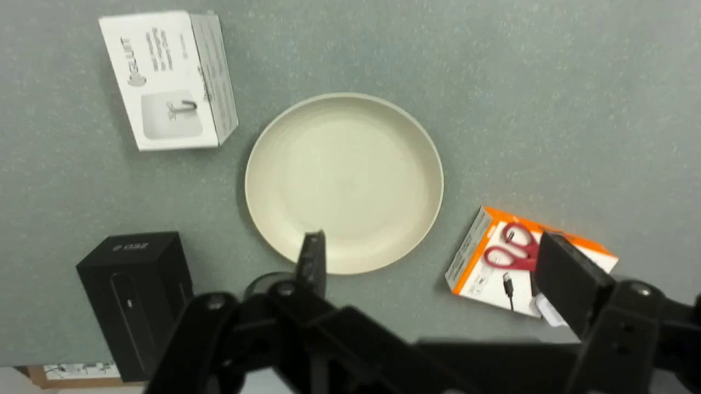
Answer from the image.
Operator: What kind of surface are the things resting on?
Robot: They are resting on a flat, speckled grey surface.
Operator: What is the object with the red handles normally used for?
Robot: It is normally used for cutting things such as paper.
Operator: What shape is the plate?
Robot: Round
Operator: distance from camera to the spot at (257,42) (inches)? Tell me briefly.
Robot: Approximately 18.4 inches.
